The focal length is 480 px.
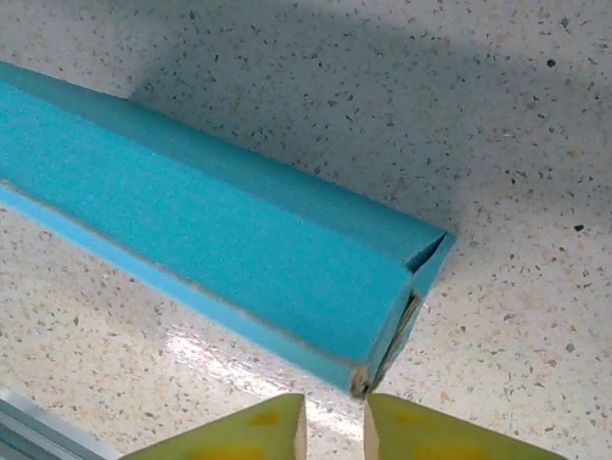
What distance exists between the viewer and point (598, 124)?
0.20 m

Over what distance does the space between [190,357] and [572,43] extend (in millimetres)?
247

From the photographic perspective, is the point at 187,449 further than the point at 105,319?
No

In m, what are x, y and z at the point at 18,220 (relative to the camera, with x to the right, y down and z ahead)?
(-0.183, -0.006, 0.310)

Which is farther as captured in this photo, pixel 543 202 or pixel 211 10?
pixel 211 10

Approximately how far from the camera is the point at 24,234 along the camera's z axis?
0.31 metres

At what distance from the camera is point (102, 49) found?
288 mm

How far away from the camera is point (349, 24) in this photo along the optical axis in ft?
0.78

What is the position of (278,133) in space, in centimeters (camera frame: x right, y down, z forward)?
(-1.4, -5.0, 25.1)

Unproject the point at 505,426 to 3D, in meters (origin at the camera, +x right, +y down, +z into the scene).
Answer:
(0.093, 0.091, 0.214)

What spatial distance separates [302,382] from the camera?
0.25 metres

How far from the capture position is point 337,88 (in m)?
0.24

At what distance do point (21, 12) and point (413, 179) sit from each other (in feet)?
0.88

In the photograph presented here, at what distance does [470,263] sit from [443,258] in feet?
0.08

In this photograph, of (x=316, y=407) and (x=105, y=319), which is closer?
(x=316, y=407)

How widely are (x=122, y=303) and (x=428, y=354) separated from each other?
0.18 meters

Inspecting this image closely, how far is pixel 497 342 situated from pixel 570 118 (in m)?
0.11

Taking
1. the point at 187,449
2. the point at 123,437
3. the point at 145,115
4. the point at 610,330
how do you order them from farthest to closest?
the point at 123,437, the point at 145,115, the point at 610,330, the point at 187,449

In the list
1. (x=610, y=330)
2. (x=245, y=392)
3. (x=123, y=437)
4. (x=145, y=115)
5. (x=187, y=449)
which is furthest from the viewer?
(x=123, y=437)

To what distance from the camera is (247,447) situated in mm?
70

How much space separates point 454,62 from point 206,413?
22.4 centimetres

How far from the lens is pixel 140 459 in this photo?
0.217 ft

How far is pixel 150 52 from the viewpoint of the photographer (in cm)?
27.7
